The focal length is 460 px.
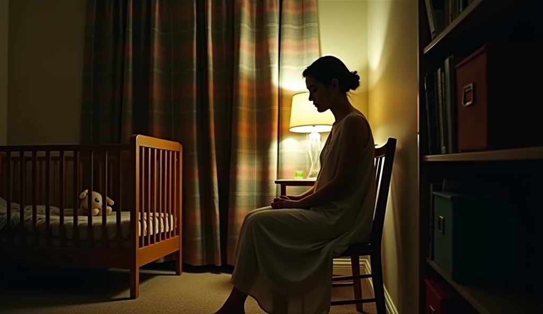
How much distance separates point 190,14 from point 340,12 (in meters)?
1.03

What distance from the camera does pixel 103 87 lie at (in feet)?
10.6

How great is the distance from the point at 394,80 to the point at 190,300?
1.48 meters

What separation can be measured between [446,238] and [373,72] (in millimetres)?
1900

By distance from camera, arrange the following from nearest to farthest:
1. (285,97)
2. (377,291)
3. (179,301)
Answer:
(377,291) < (179,301) < (285,97)

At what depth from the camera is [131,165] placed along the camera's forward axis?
7.88ft

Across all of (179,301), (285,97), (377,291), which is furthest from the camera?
(285,97)

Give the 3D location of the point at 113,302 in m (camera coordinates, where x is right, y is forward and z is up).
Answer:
(-0.80, 2.32, -0.74)

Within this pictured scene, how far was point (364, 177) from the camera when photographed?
1815mm

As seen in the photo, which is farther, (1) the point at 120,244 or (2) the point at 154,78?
(2) the point at 154,78

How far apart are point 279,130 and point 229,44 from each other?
0.70m

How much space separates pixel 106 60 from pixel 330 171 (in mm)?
2098

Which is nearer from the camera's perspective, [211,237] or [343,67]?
[343,67]

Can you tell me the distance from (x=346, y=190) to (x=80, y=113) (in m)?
2.29

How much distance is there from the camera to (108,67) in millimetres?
3223

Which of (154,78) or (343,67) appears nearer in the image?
(343,67)

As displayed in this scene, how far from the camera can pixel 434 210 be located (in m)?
1.21

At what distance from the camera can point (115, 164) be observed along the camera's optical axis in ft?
10.5

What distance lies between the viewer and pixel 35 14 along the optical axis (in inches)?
136

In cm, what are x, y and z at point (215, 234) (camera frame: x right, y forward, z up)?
(-37, 303, -51)

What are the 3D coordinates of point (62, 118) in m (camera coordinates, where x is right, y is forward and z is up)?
(-1.54, 3.39, 0.28)

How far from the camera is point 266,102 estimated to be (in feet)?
10.1

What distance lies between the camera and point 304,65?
3.08 m
